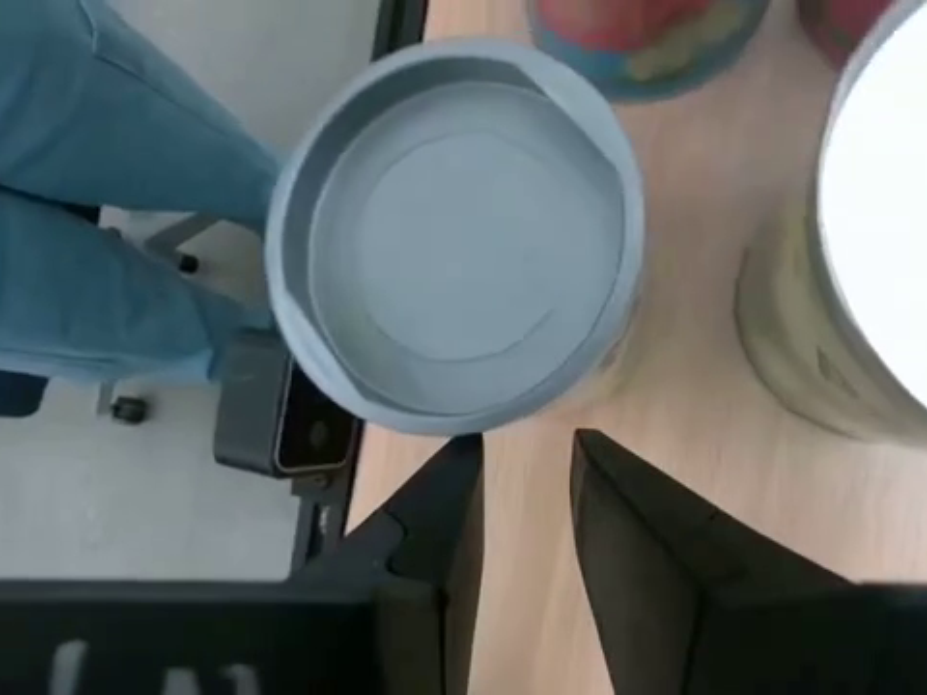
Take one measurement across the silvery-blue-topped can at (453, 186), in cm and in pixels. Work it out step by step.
Real size ≈ 6.0 cm
Edge pixels: (453, 41), (453, 435)
Size in pixels = 435 − 41 = 394 px
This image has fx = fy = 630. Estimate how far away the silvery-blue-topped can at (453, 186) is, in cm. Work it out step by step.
Depth = focal length × real size ÷ size in pixels = 630 × 6.0 ÷ 394 = 9.6 cm
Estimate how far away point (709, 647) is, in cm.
5.8
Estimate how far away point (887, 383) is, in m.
0.075
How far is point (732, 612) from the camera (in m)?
0.054
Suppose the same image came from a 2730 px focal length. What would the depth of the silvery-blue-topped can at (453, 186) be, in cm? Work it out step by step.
Depth = focal length × real size ÷ size in pixels = 2730 × 6.0 ÷ 394 = 41.6 cm
